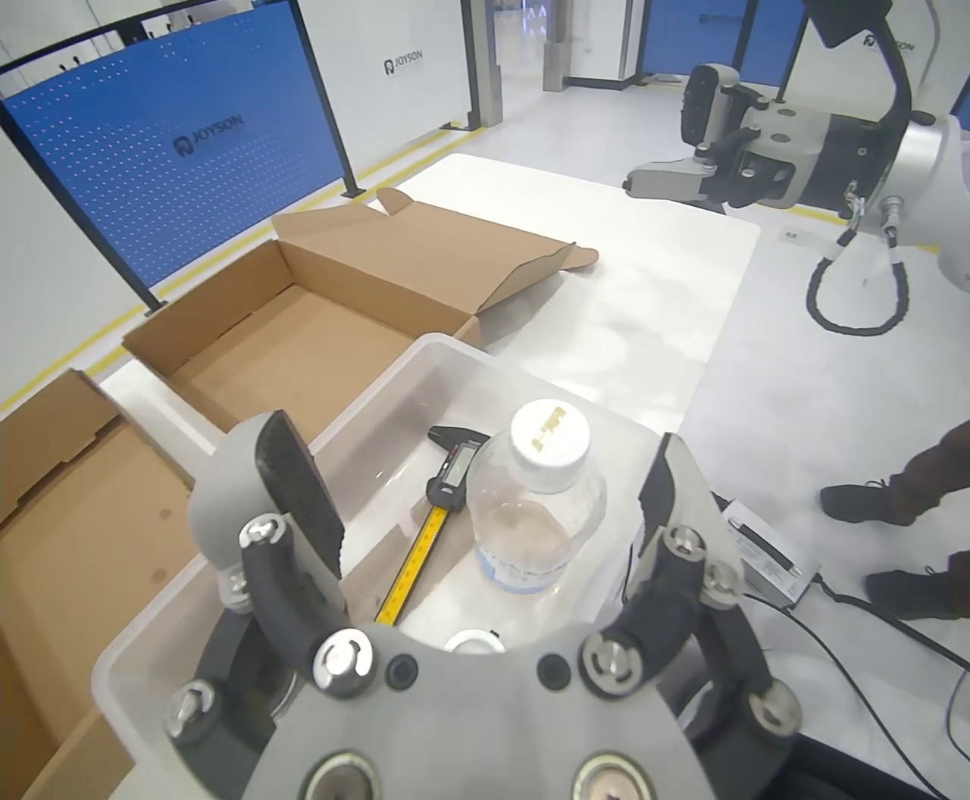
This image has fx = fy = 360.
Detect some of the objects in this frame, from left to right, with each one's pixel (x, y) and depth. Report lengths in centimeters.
blue partition panel: [173, 145]; 165.8 cm
brown cardboard box: [301, 323]; 45.5 cm
translucent plastic bin: [376, 460]; 29.5 cm
clear plastic bottle: [535, 492]; 14.2 cm
black shoe: [852, 504]; 90.3 cm

